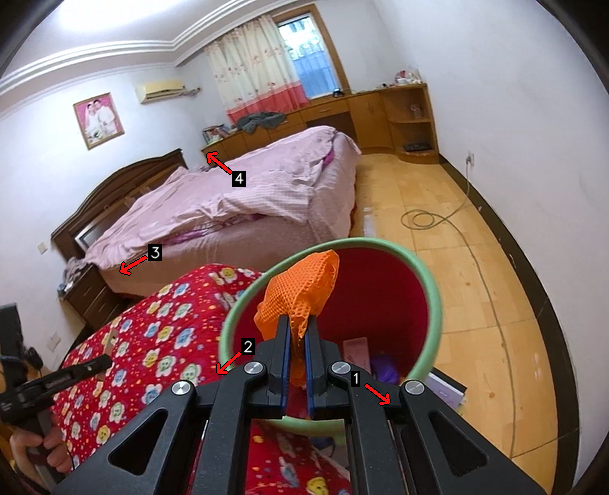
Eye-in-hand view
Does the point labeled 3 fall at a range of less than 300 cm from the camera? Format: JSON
{"estimate": true}
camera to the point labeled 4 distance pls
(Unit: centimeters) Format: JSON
{"estimate_cm": 325.9}
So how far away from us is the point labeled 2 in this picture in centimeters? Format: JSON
{"estimate_cm": 23.5}
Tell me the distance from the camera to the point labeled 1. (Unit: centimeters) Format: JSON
{"estimate_cm": 6.5}
